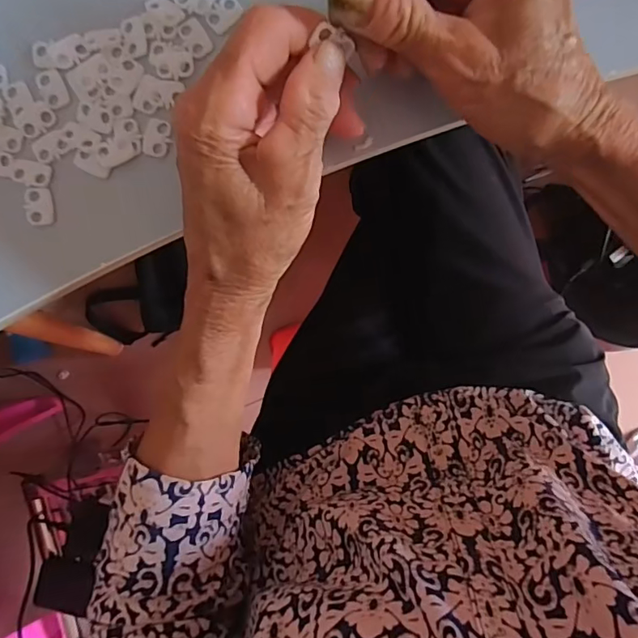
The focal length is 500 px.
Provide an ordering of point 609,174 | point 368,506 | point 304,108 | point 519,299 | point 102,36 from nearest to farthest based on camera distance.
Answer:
point 304,108, point 609,174, point 102,36, point 368,506, point 519,299

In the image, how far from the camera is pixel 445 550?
24.0 cm

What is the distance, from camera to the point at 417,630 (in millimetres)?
198

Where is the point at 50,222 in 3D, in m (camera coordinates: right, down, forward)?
(-0.133, -0.048, 0.255)

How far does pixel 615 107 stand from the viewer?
19.2cm

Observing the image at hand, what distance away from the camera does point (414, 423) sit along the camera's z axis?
0.345m

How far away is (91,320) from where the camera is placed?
0.965 m

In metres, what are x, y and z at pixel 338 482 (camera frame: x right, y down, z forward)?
(0.013, 0.108, 0.333)

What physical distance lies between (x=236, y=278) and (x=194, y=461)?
104 millimetres

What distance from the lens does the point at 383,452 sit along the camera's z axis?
1.114 feet

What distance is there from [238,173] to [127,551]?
0.204 m

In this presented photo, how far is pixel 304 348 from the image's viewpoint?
468 mm

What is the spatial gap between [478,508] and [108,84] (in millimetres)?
293

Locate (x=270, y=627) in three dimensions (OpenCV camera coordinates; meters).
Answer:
(-0.022, 0.141, 0.234)

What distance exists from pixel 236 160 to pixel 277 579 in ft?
0.808

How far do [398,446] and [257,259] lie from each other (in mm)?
191

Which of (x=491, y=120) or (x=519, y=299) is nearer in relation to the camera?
(x=491, y=120)

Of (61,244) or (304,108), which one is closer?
(304,108)

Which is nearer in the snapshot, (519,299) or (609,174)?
(609,174)

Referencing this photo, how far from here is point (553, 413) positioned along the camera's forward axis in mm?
347

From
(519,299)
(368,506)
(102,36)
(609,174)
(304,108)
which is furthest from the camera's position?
(519,299)

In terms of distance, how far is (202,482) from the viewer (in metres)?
0.262

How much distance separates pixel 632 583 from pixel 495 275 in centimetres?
23.7
